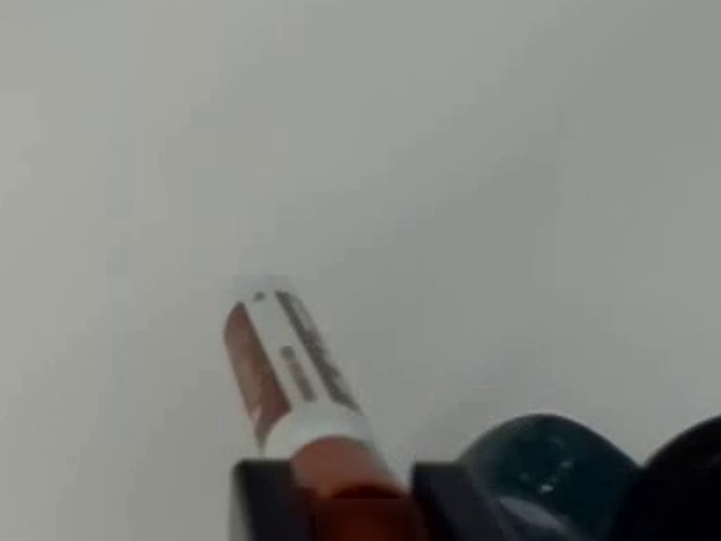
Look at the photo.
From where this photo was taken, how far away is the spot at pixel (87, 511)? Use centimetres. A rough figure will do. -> 36 cm.
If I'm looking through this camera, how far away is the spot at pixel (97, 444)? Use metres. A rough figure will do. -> 0.37 m.
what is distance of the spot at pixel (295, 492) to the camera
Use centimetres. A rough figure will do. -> 16 cm.
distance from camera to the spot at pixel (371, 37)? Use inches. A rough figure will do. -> 18 in.
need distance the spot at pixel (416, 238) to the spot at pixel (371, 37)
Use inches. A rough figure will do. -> 3 in.
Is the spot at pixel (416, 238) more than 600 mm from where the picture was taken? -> No.
